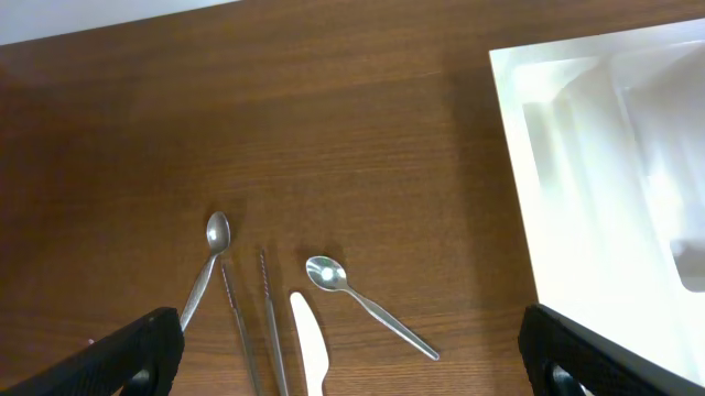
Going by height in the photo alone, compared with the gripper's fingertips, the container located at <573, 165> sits higher.
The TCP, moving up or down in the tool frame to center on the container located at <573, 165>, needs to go 44 millimeters down.
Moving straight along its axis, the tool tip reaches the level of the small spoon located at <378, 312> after 173 millimeters.
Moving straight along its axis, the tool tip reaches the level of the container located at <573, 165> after 237 millimeters.
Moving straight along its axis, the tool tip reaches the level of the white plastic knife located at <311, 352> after 157 millimeters.
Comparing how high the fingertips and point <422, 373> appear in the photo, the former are higher.
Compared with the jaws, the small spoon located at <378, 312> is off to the right.
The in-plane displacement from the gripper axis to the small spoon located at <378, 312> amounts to 22 millimeters to the right and 161 millimeters down.
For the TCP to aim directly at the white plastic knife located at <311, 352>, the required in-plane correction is 39 millimeters to the left and 193 millimeters down.
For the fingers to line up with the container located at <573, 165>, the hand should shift 201 millimeters to the right.
